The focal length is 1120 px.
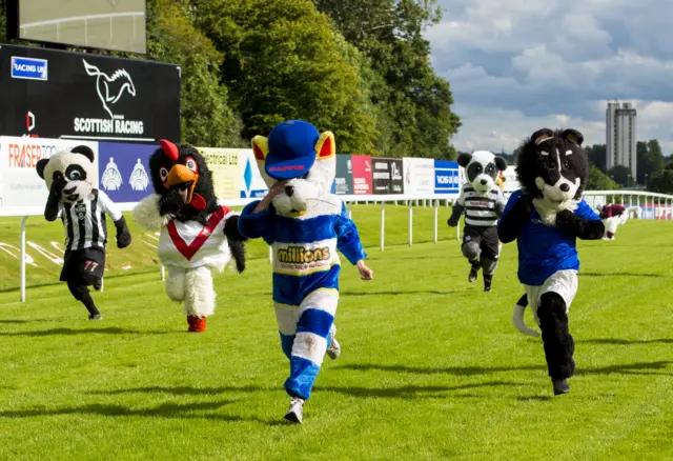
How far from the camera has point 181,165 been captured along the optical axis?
11125 millimetres

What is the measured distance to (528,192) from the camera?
831 centimetres

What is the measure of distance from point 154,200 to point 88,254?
1.49 metres

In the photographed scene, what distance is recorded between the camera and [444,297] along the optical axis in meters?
15.2

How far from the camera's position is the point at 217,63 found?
52.7 m

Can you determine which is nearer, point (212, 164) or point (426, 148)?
point (212, 164)

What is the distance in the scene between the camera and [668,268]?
1967cm

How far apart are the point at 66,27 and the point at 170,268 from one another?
645 inches

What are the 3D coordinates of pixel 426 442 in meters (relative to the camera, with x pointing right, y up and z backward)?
(0.53, -1.26, -6.62)

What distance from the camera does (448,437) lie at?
675 centimetres

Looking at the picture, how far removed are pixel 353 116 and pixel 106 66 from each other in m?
34.0

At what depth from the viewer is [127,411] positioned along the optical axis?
7664 mm

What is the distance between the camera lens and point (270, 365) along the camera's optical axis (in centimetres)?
943

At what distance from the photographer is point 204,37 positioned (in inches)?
2014

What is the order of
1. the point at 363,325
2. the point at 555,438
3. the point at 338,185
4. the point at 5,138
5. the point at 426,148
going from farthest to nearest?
the point at 426,148 > the point at 338,185 > the point at 5,138 > the point at 363,325 > the point at 555,438

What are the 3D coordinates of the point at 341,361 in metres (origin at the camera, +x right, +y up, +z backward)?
(0.04, -1.13, -9.64)

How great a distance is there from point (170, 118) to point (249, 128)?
27451 millimetres

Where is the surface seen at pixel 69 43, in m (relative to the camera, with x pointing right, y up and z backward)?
(-6.30, 4.41, -26.41)

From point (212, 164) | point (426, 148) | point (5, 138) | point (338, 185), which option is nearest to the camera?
point (5, 138)

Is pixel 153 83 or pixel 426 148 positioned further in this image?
pixel 426 148

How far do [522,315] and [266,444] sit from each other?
2.96m

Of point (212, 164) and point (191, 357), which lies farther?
point (212, 164)

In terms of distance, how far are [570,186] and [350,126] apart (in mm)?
51253
